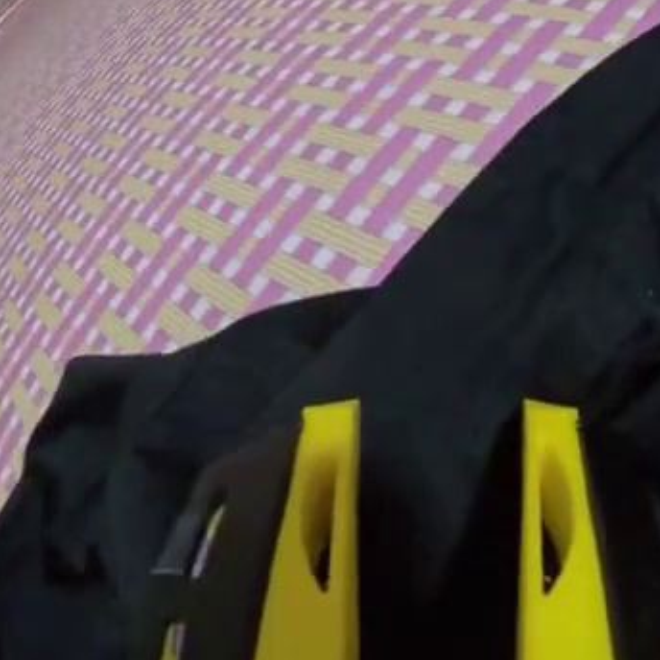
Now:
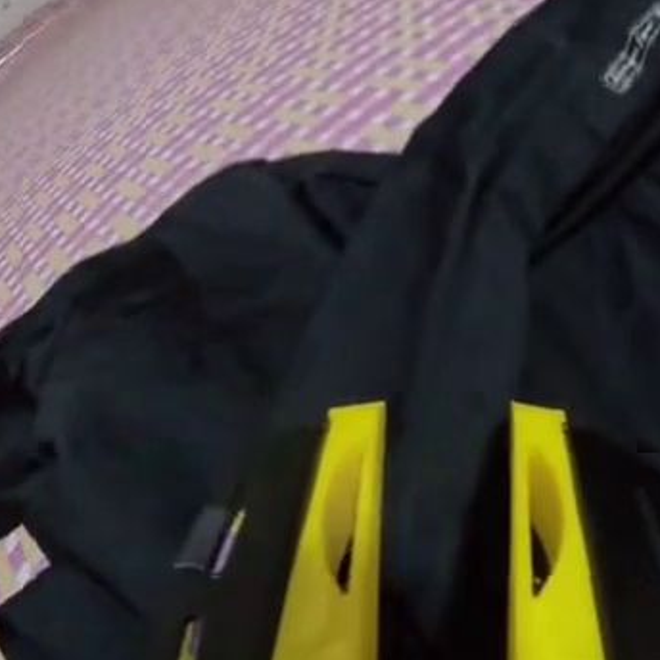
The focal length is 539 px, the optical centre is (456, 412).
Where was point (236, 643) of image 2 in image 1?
on the gripper
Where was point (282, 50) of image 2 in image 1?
[369, 20]
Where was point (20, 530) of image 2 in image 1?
out of view
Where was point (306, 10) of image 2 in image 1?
out of view
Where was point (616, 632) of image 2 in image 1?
on the gripper
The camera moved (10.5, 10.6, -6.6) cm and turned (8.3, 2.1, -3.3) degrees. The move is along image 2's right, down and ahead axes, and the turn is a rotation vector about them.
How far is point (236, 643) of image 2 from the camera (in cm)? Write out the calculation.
Match in image 1: it moves with the camera, so can't triangulate
Estimated depth: about 6.9 cm
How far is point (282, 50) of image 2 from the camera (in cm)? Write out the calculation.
Match in image 1: (369, 20)
Lens distortion: too large to triangulate
Estimated depth: about 43.5 cm
